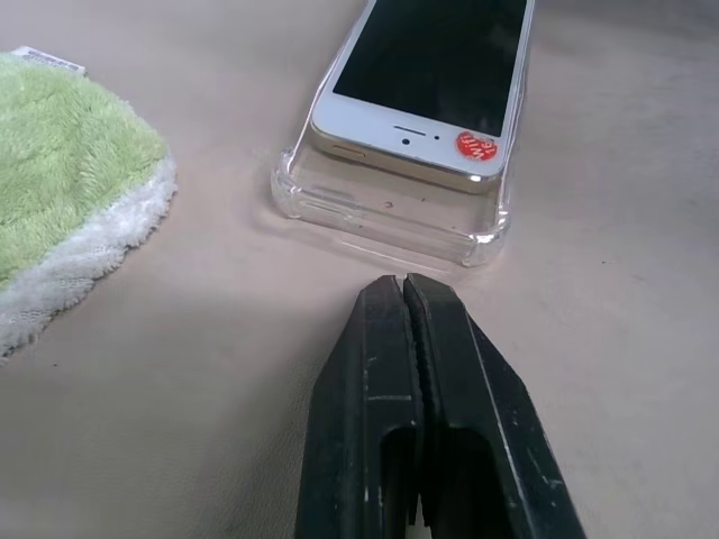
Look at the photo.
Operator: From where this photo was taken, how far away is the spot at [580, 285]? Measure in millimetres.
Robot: about 105 mm
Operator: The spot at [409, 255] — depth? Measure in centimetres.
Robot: about 10.7 cm
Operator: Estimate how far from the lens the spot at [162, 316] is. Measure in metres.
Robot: about 0.093 m
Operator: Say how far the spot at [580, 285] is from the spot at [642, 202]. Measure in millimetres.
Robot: about 37 mm
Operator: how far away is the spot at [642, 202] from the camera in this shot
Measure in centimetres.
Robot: about 12.0 cm
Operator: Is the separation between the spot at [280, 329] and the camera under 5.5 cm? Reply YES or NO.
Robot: NO
